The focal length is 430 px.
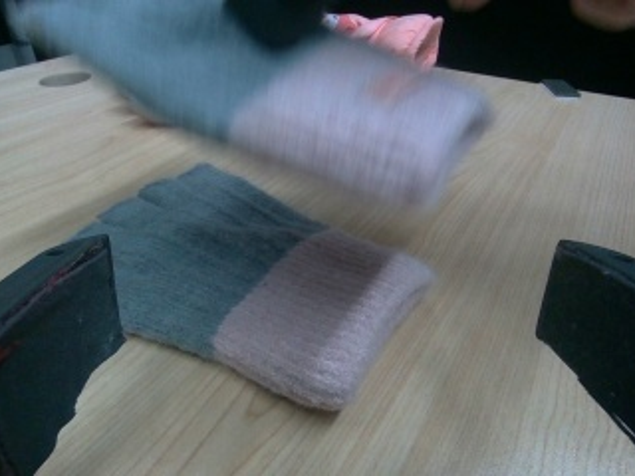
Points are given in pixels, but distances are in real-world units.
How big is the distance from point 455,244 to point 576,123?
0.212m

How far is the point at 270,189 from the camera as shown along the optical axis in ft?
0.836

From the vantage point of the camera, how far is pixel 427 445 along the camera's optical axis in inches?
5.30

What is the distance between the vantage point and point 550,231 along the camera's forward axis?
22.9cm

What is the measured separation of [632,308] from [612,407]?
0.018 metres

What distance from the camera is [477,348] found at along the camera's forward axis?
0.166 meters

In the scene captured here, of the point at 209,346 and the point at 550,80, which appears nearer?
the point at 209,346

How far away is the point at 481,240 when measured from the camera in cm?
22.1

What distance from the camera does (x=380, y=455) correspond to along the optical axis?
131 mm

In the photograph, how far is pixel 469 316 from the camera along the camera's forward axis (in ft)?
0.588

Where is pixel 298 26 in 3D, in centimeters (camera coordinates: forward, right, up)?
(12.9, -0.6, 6.4)

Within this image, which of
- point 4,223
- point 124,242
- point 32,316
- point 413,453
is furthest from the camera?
point 4,223

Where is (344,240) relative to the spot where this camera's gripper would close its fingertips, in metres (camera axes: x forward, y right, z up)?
(0.075, 0.010, 0.006)

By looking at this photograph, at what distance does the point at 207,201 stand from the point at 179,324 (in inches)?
3.29

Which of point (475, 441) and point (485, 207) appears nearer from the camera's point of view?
point (475, 441)

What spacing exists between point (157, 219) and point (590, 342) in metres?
0.183

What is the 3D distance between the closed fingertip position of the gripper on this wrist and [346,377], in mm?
43

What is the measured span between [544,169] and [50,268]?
0.954 feet

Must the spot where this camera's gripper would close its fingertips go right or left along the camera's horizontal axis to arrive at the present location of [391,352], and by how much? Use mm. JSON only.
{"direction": "right", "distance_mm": 26}

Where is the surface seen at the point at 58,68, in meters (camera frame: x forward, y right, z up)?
(0.453, -0.285, 0.187)

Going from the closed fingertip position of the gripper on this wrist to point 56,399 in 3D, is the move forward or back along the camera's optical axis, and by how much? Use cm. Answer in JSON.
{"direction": "back", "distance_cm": 4.7}

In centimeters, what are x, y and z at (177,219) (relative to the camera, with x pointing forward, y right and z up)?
(20.9, -6.9, 0.9)

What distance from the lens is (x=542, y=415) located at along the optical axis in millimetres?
145

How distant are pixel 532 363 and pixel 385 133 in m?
0.104

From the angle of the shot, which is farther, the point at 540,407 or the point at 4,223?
the point at 4,223

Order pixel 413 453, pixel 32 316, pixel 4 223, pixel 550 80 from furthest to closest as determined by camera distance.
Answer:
pixel 550 80 > pixel 4 223 > pixel 413 453 > pixel 32 316

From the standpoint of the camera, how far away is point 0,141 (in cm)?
29.9
